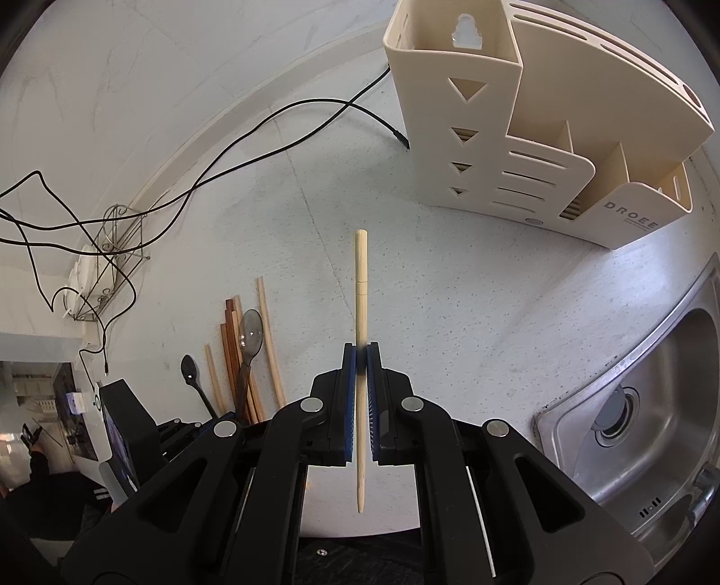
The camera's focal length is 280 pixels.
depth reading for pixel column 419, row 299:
9.3 inches.
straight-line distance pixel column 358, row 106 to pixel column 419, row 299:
8.5 inches.
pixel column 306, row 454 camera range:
2.6 inches.
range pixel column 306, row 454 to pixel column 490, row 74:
5.8 inches.
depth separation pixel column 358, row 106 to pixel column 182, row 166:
3.3 inches.
